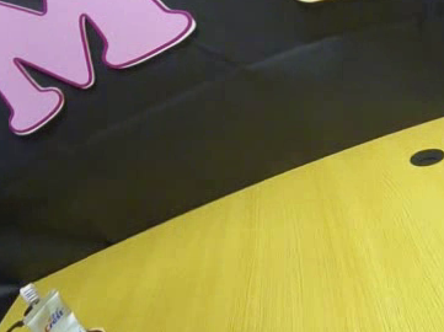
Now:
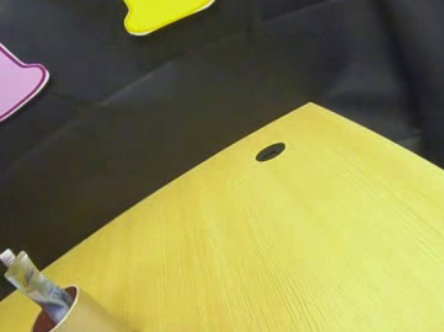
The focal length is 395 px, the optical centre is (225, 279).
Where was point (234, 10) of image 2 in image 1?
out of view
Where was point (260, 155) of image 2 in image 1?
[414, 158]
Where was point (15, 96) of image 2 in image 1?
[152, 41]
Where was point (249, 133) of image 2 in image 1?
[400, 129]
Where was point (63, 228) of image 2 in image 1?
[182, 190]
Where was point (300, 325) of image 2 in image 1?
out of view
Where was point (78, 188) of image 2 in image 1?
[203, 155]
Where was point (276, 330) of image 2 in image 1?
out of view
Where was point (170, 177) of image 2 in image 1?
[307, 161]
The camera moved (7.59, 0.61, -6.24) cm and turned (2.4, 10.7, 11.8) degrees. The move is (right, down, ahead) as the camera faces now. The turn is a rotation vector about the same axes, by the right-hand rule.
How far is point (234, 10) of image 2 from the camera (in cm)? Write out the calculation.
In image 1: out of view, so can't triangulate
Depth ≈ 50.0 cm
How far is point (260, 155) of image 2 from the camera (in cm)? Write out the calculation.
In image 1: (414, 158)
Lens distortion: too large to triangulate
Depth ≈ 60.0 cm
